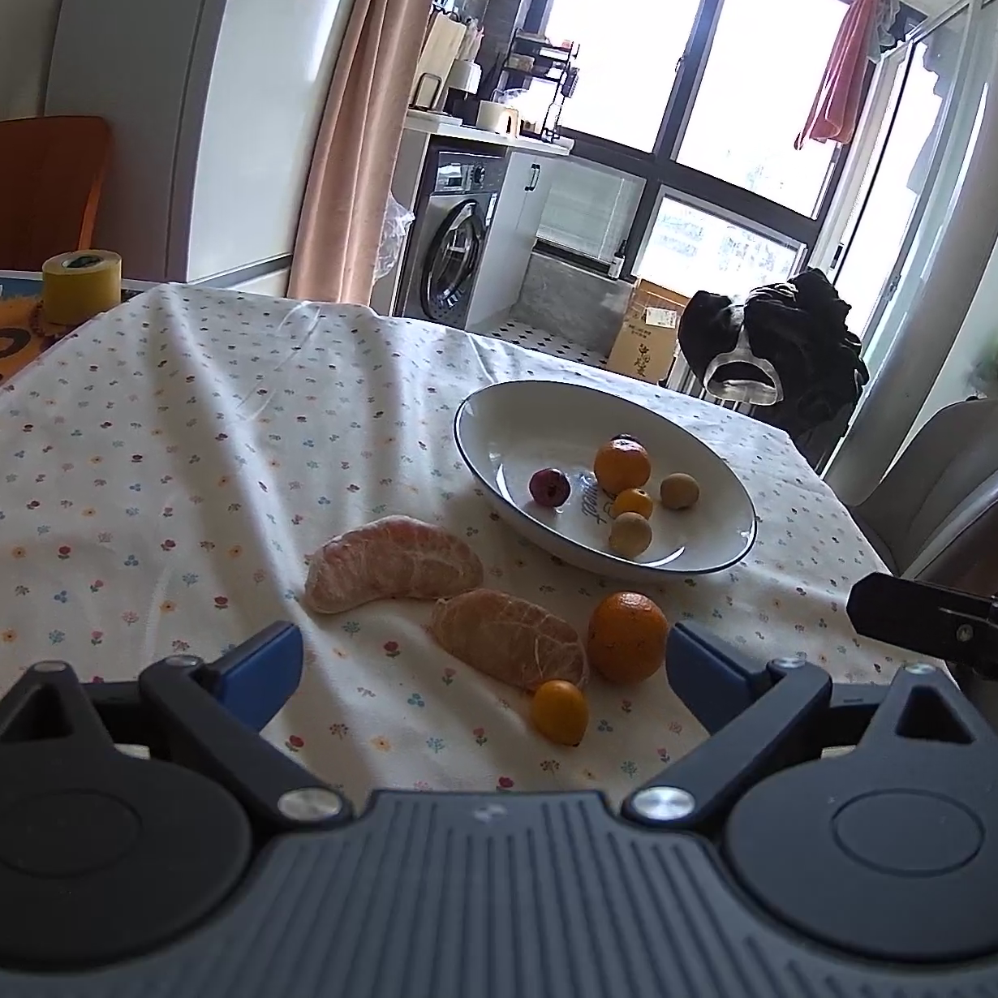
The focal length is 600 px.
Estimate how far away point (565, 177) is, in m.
2.686
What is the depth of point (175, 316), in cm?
46.2
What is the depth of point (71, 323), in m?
0.434
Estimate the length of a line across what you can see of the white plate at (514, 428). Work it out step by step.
True size ~ 20.2 cm
Edge pixels: (454, 423), (752, 544)
Size in pixels = sqrt((752 - 454)**2 + (544 - 423)**2) = 322 px
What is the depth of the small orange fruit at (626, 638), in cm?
28.4
